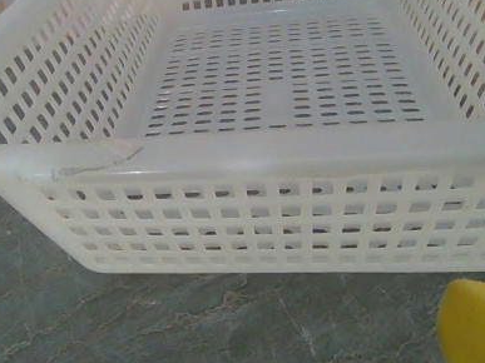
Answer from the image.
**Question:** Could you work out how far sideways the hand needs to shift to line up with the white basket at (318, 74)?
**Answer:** It's 8.8 cm to the right.

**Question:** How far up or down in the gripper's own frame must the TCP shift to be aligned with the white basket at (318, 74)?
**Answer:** Shift 4.8 cm down.

